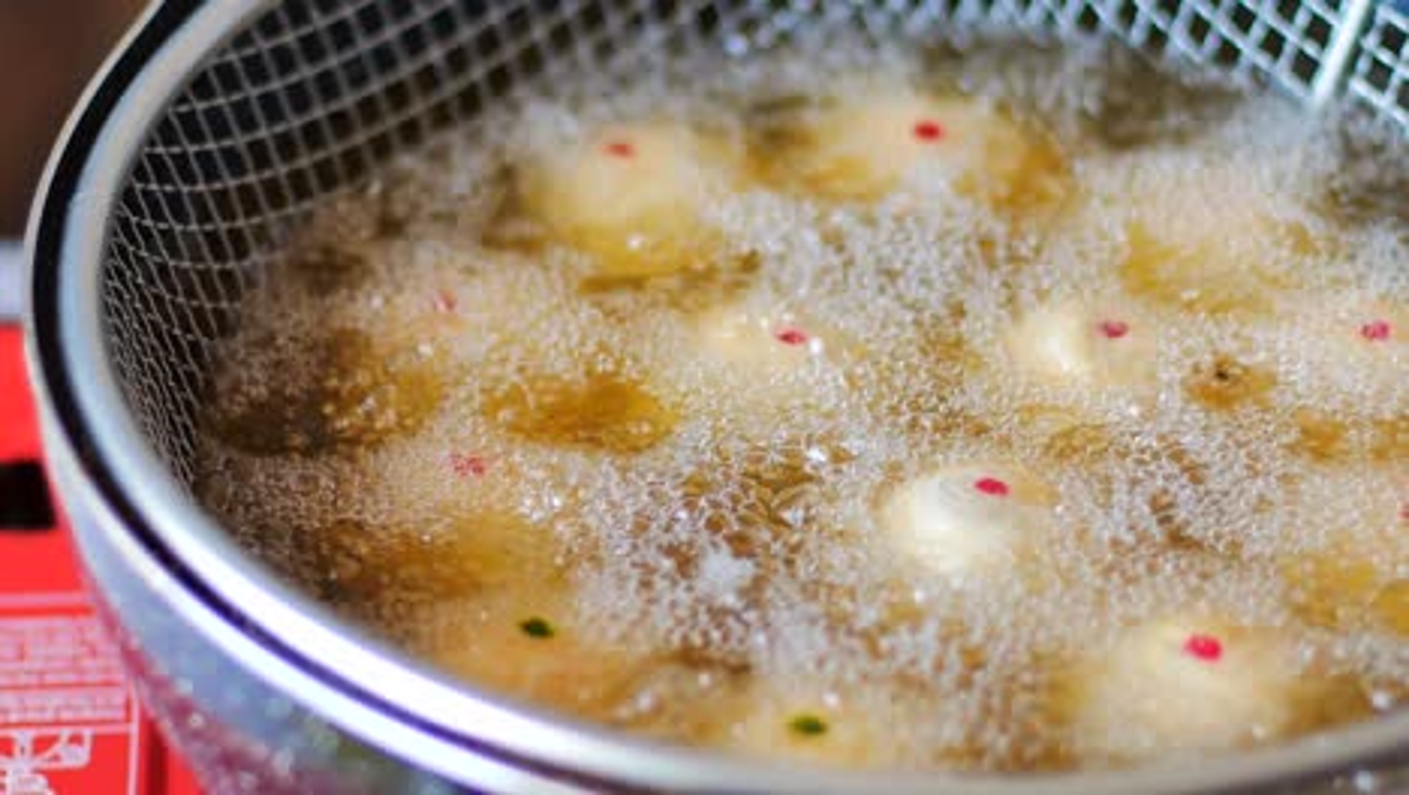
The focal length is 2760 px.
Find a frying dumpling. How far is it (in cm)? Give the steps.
Pixel: (907, 149)
Edge pixels: (763, 140), (1055, 155)
Span in pixels = sqrt((1055 - 763)^2 + (155 - 140)^2) = 292 px
Real span: about 6.0 cm
Distance = focal length * real span / span in pixels = 2760 * 6.0 / 292 = 56.7 cm
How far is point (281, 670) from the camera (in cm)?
40.4
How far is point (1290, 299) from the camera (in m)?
0.531
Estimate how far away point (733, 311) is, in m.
0.527
